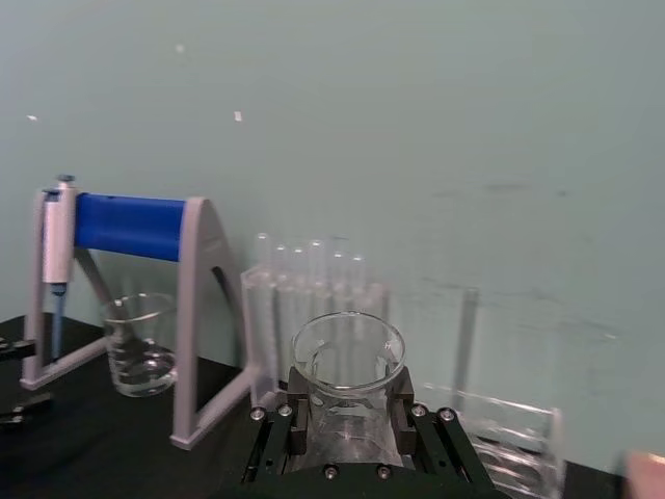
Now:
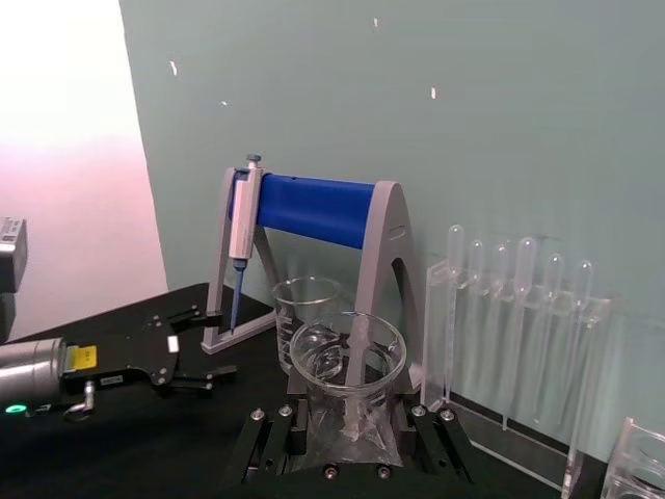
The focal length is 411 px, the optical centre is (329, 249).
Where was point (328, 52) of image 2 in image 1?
[139, 74]
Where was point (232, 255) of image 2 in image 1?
[48, 280]
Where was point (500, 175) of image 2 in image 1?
[298, 188]
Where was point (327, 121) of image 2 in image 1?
[145, 140]
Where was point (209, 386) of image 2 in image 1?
[17, 419]
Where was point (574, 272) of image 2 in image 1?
[351, 265]
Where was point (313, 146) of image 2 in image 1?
[133, 164]
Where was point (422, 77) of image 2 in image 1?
[226, 103]
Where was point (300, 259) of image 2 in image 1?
[133, 277]
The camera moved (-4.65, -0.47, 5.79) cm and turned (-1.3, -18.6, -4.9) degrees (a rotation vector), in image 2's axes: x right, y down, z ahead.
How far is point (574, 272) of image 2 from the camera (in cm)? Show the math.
Same point in image 1: (351, 265)
Lens distortion: small
With the camera's turn undone = (351, 265) rotated by (1.3, 18.6, 4.9) degrees = (491, 264)
Parallax in x = 491 - 574 = -83 px
Pixels from centre = 491 - 329 = 162 px
Depth = (focal length · move right - pixels from centre · move ahead) / parallax = (411 · (-4.65) - 162 · 5.79) / (-83) = (-1911.15 - 937.98) / (-83) = -2849.13 / (-83) = 34.3 cm
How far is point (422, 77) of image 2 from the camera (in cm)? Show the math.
Same point in image 1: (226, 103)
Lens distortion: small
With the camera's turn undone = (226, 103) rotated by (1.3, 18.6, 4.9) degrees = (374, 93)
Parallax in x = 374 - 422 = -48 px
Pixels from centre = 374 - 329 = 45 px
Depth = (focal length · move right - pixels from centre · move ahead) / parallax = (411 · (-4.65) - 45 · 5.79) / (-48) = (-1911.15 - 260.55) / (-48) = -2171.7 / (-48) = 45.2 cm
